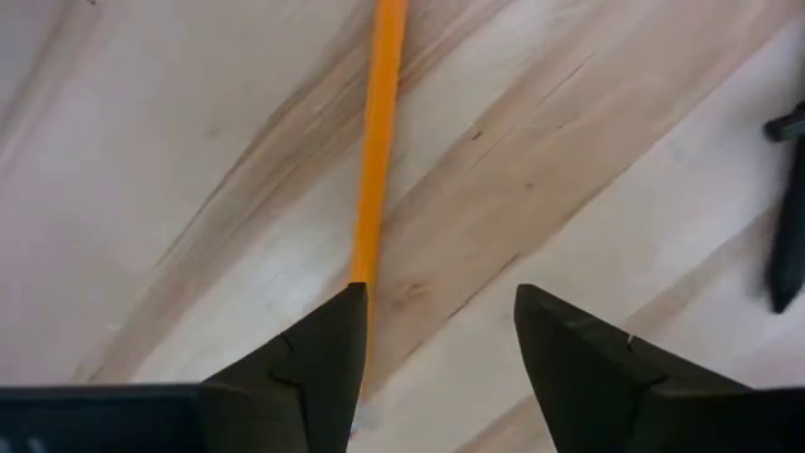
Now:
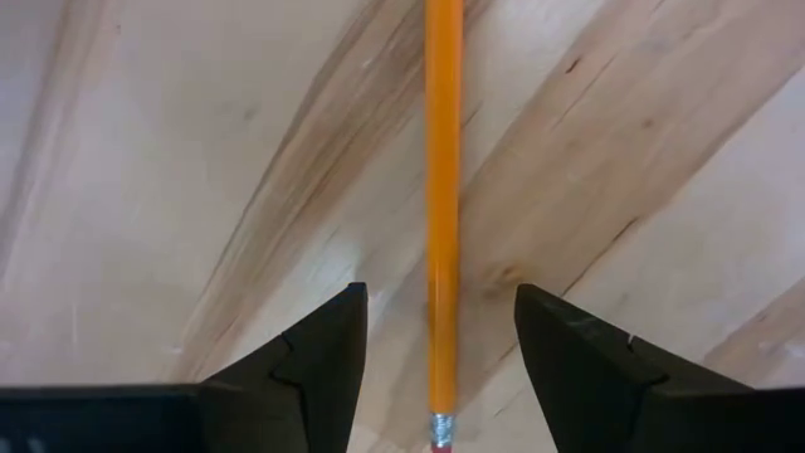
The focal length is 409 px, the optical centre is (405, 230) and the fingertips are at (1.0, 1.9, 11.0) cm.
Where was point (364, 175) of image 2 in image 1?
[304, 196]
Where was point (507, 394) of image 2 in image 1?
[406, 389]
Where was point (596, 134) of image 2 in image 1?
[491, 187]
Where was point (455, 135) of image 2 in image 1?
[384, 173]
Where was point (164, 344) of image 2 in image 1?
[105, 318]
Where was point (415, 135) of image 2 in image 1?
[350, 170]
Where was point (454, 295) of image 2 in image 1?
[373, 301]
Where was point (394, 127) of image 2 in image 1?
[333, 162]
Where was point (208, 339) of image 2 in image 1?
[149, 316]
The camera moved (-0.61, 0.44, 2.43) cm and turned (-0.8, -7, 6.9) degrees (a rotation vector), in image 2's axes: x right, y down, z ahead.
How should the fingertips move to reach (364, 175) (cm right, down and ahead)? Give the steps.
Same point in image 1: (304, 196)
Lens distortion: small
With the camera's turn undone = (304, 196) rotated by (0.8, 7, -6.9) degrees = (352, 200)
Parallax in y = 200 - 175 = 25 px
Pixels from centre = 200 - 230 = -30 px
Depth = (focal length * move down - pixels from centre * move ahead) / parallax = (409 * 0.44 - (-30) * 2.43) / 25 = (179.96 - (-72.9)) / 25 = 252.86 / 25 = 10.1 cm
Right of the camera = (x - centre x) * depth / focal length = (364 - 405) * 10.1 / 409 = -1.0 cm
Down from the camera = (y - centre y) * depth / focal length = (175 - 230) * 10.1 / 409 = -1.4 cm
From the fingertips = (right, down, depth) - fingertips = (-1.0, -1.4, 10.1) - (1.0, 1.9, 11.0) = (-2.0, -3.3, -0.9) cm
Is that point where the fingertips would close? no
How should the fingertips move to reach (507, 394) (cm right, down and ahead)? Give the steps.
Same point in image 1: (406, 389)
Lens distortion: small
With the camera's turn undone = (406, 389) rotated by (0.8, 7, -6.9) degrees = (475, 380)
Parallax in x = 475 - 507 = -32 px
Pixels from centre = 475 - 405 = 70 px
Depth = (focal length * move right - pixels from centre * move ahead) / parallax = (409 * (-0.61) - 70 * 2.43) / (-32) = (-249.49 - 170.1) / (-32) = -419.59 / (-32) = 13.1 cm
Right of the camera = (x - centre x) * depth / focal length = (507 - 405) * 13.1 / 409 = 3.3 cm
Down from the camera = (y - centre y) * depth / focal length = (394 - 230) * 13.1 / 409 = 5.3 cm
From the fingertips = (right, down, depth) - fingertips = (3.3, 5.3, 13.1) - (1.0, 1.9, 11.0) = (2.3, 3.4, 2.1) cm
Is that point where the fingertips would close? no
